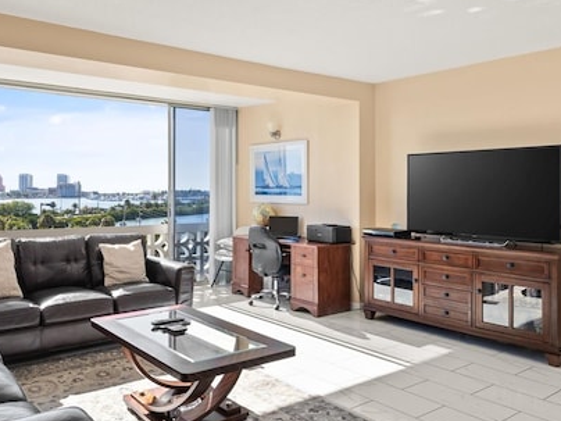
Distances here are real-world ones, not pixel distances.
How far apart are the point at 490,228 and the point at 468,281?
1.63ft

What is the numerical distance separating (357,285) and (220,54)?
2.97 metres

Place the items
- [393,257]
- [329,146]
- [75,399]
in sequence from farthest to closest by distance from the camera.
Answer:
[329,146], [393,257], [75,399]

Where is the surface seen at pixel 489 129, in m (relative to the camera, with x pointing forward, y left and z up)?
(4.92, -1.88, 0.74)

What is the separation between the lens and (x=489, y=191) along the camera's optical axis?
4640 millimetres

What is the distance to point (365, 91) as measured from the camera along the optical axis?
18.9 feet

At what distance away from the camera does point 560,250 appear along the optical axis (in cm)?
434

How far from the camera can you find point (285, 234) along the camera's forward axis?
637cm

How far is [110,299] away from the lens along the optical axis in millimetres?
4120

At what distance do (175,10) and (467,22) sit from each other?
204 cm

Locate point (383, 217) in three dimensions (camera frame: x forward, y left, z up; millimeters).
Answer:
(5798, -1113, -70)

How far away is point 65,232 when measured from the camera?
5.59m

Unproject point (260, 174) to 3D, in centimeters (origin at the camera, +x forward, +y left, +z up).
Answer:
(694, 29, 49)

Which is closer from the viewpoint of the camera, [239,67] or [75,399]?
[75,399]

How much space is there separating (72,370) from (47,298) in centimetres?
66

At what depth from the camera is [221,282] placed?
23.3 ft

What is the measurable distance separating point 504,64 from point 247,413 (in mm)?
3741

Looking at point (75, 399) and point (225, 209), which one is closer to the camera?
point (75, 399)

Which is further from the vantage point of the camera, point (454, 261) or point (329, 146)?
point (329, 146)

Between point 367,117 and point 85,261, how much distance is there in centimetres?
337

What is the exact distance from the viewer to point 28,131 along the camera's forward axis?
5366mm

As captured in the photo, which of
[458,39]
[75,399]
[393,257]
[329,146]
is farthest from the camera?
[329,146]

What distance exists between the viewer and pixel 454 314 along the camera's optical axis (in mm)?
4712
